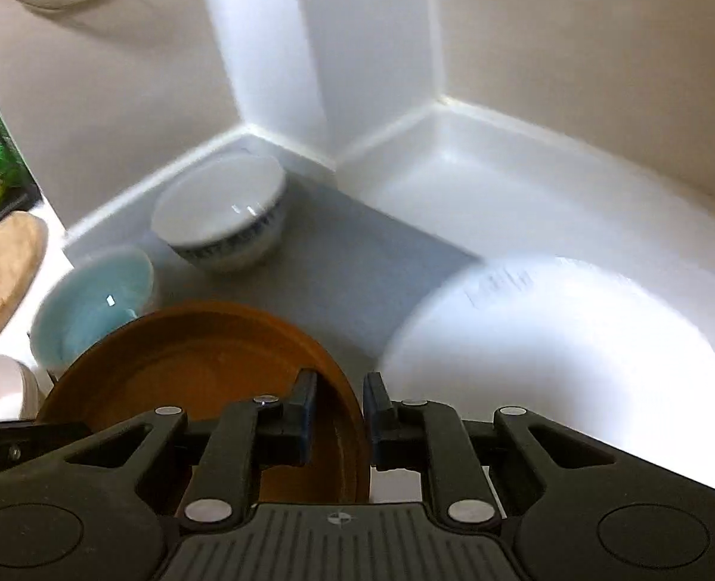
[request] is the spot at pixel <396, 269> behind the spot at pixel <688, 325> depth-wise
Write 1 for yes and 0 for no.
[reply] 1
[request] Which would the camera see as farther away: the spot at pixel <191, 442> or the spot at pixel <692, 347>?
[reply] The spot at pixel <692, 347>
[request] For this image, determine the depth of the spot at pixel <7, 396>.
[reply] About 282 mm
